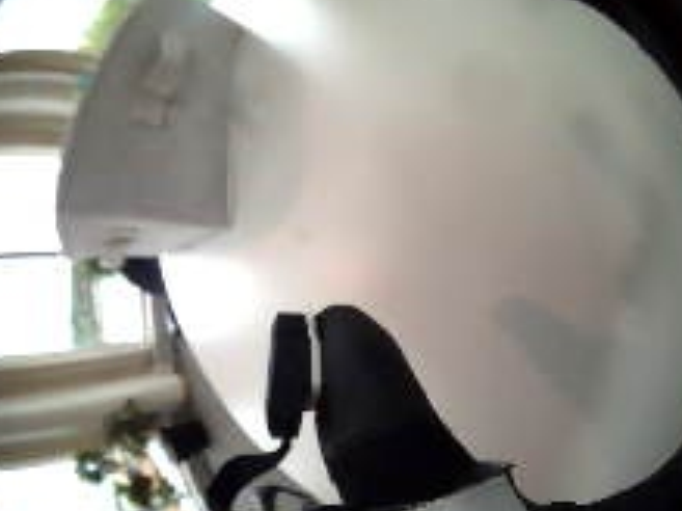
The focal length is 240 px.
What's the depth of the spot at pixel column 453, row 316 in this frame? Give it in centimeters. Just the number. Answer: 13.6
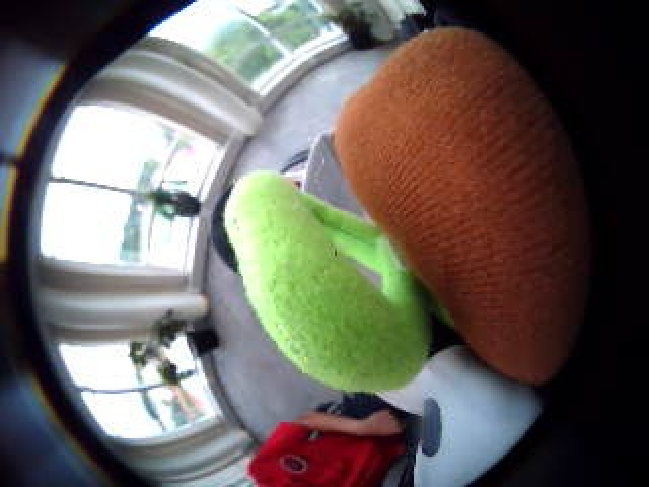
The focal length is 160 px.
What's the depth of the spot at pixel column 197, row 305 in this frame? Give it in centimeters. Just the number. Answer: 190.0
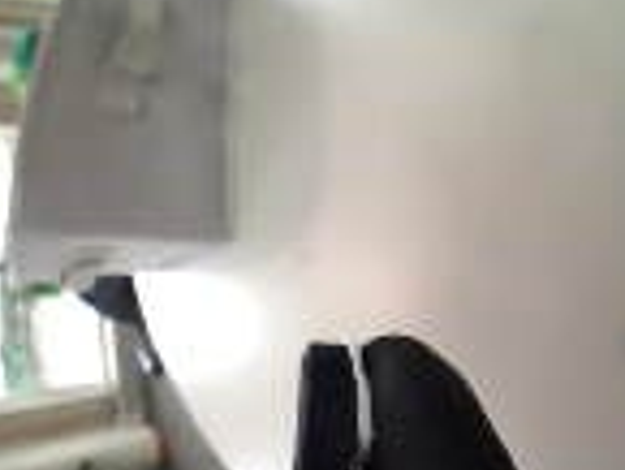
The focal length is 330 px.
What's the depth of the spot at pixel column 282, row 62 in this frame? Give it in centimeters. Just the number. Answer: 26.0
